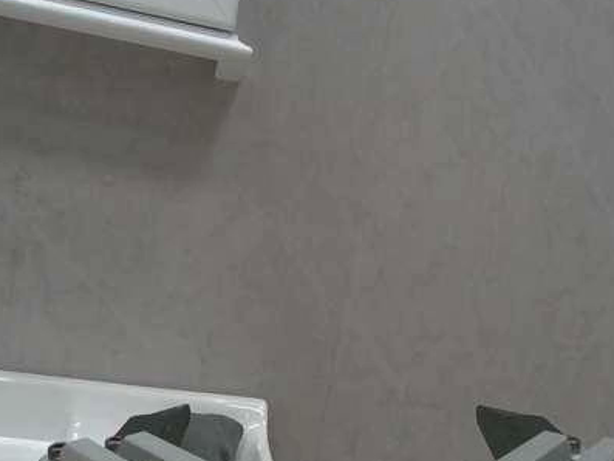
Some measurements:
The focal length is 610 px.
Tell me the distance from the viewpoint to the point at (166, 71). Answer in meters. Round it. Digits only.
0.68
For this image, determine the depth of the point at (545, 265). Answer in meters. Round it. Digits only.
0.77
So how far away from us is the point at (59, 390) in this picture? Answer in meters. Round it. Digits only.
0.65
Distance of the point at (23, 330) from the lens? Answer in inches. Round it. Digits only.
26
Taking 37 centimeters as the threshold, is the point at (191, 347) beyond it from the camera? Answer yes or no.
yes
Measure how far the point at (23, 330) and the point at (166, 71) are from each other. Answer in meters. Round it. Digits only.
0.33
